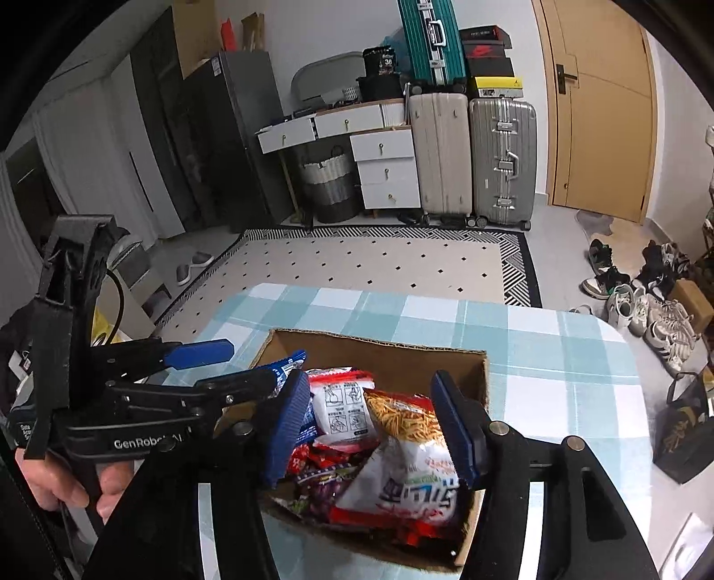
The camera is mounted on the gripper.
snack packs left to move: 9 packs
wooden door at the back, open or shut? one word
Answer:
shut
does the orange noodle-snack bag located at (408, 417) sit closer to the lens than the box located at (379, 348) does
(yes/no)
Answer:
Yes.
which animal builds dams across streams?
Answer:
the beaver
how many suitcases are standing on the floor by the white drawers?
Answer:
two
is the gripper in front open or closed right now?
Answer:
open
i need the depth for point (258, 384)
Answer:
Around 6.9in.
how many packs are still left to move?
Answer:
9 packs
